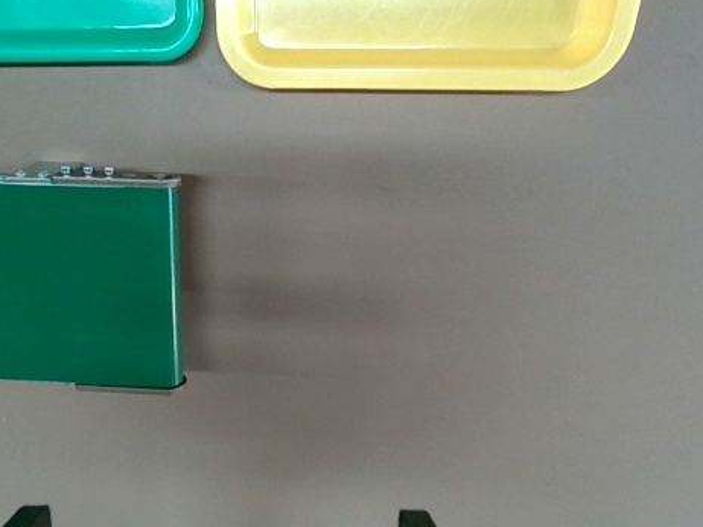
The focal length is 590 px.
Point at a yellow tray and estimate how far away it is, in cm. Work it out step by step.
Pixel: (312, 14)
Edges: (216, 15), (636, 15)
Size in pixels = 636 - 216 = 420 px
Physical size ~ 26.7 cm
Distance from the camera = focal length * physical size / size in pixels = 590 * 26.7 / 420 = 37.5 cm
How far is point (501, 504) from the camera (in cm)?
55.6
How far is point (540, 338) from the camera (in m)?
0.49
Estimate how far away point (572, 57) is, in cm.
38.9
